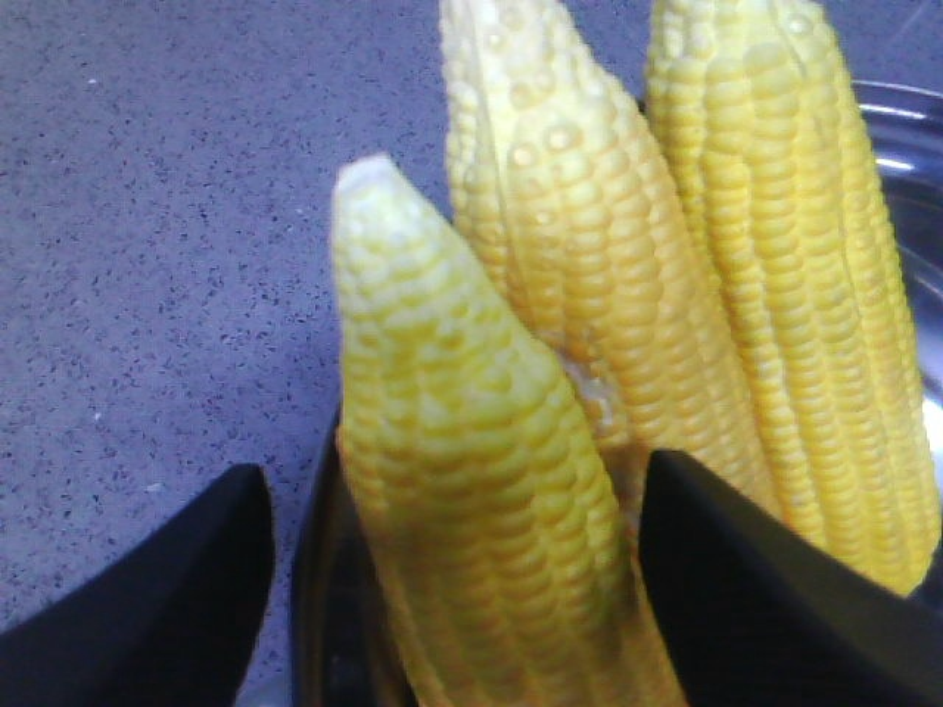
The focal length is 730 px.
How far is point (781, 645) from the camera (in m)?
0.07
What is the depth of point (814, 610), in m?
0.07
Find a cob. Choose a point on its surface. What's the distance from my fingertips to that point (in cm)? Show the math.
Where the fingertips would meet: at (455, 505), depth ~ 12.0 cm
Cob: at (758, 124), depth ~ 13.9 cm
Ahead = object depth - fingertip depth = 13.9 - 12.0 = 1.9 cm
Right of the fingertips ~ 5.7 cm
Down from the fingertips ~ -6.8 cm
Distance = sqrt(ahead**2 + right**2 + down**2) = sqrt(1.9**2 + 5.7**2 + (-6.8)**2) = 9.1 cm
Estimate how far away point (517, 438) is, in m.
0.11
